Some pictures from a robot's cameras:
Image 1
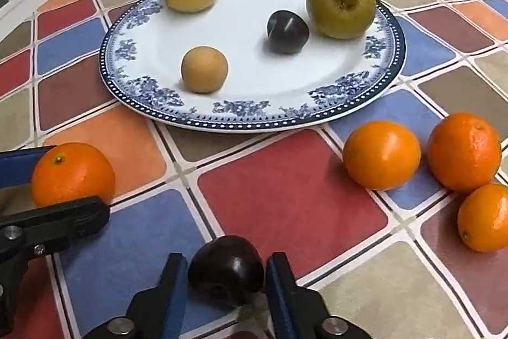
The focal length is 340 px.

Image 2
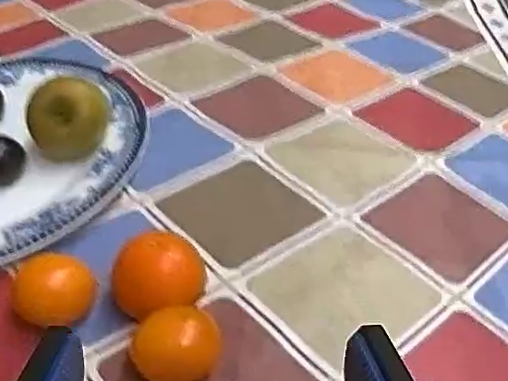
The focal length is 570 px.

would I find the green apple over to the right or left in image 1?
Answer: right
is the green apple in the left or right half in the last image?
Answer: left
